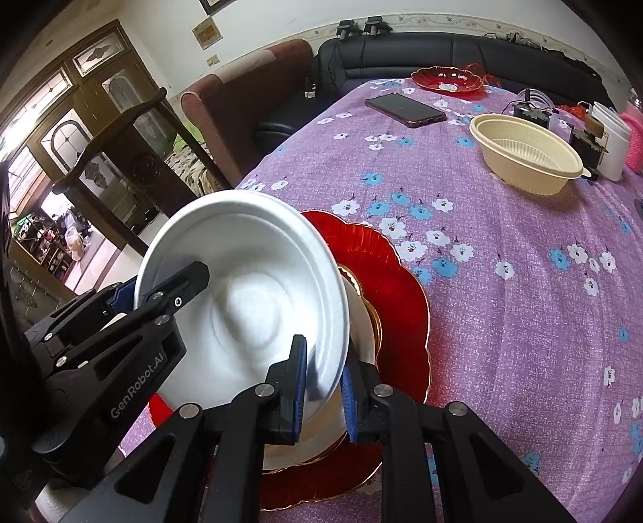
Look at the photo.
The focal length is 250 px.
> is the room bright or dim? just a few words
bright and evenly lit
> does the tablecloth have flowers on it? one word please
yes
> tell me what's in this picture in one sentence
a black robotic gripper is by a white bowl and a red plate on a table with a purple floral cloth, with sofas and an open doorway in the background.
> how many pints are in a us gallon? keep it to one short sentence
there are 8 pints in a us gallon.
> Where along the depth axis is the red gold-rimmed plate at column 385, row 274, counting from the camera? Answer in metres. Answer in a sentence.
The camera sees the red gold-rimmed plate at column 385, row 274 at a depth of 0.144 m.
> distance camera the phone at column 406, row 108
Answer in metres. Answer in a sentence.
The depth of the phone at column 406, row 108 is 0.328 m.
